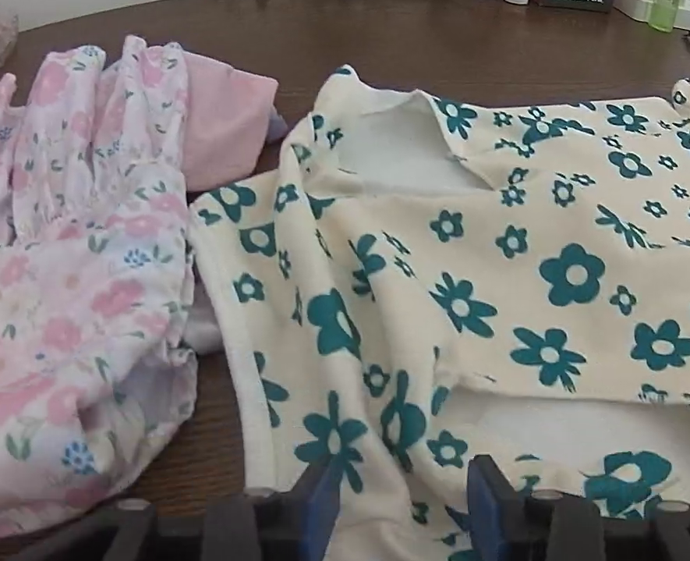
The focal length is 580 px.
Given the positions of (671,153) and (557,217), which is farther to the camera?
(671,153)

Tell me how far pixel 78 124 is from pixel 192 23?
0.338 meters

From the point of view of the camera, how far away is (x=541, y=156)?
315 millimetres

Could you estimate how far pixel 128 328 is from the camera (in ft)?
0.590

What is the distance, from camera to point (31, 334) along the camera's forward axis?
0.188 metres

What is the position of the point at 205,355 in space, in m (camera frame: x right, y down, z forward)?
(-0.055, 0.029, 0.223)

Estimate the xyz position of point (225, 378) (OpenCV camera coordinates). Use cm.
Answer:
(-4.6, 3.7, 21.5)

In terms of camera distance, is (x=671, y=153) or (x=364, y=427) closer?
(x=364, y=427)

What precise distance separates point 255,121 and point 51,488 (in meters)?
0.232

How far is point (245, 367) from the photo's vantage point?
0.202 metres

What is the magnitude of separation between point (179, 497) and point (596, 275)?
0.607ft

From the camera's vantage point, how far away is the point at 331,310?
20.2 cm

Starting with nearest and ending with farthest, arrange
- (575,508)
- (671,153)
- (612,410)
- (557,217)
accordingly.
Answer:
(575,508) < (612,410) < (557,217) < (671,153)

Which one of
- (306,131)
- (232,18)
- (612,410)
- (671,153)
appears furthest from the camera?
(232,18)

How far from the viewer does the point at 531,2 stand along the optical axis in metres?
0.608

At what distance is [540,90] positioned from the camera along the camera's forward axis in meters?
0.415

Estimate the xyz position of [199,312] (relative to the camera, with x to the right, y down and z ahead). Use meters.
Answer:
(-0.057, 0.012, 0.220)

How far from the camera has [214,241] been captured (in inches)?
9.31

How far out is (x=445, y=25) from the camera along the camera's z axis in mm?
524

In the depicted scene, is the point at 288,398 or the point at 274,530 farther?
the point at 288,398

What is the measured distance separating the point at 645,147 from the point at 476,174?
0.132 m

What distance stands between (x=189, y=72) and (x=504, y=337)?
0.231 m

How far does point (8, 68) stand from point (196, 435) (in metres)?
0.505
